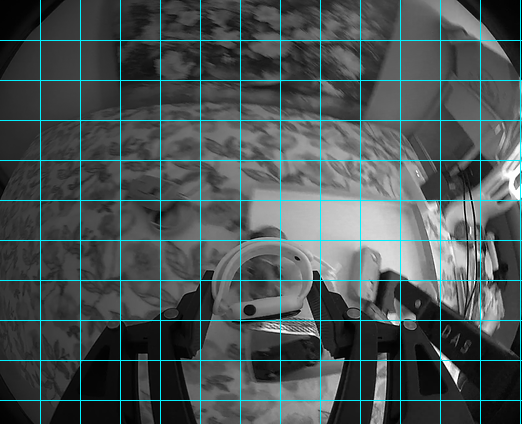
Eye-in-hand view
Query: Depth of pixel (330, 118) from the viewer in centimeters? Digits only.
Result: 40.0
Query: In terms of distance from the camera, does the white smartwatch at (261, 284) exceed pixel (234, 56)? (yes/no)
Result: No.
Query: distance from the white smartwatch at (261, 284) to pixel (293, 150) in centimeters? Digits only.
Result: 23.8
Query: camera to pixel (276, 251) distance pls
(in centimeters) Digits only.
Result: 11.5
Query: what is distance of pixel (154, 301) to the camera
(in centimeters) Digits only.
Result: 20.1
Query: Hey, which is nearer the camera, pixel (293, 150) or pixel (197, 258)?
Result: pixel (197, 258)
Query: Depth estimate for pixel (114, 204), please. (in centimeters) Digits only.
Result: 24.8
